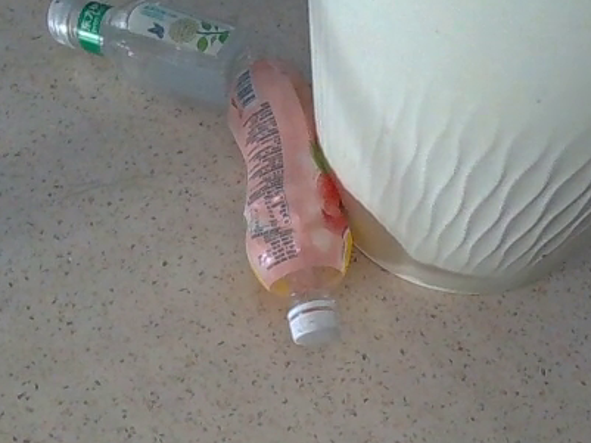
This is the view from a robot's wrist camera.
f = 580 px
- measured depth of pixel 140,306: 40.1 cm
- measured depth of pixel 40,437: 35.7 cm
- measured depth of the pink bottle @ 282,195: 37.0 cm
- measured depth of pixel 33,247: 42.4 cm
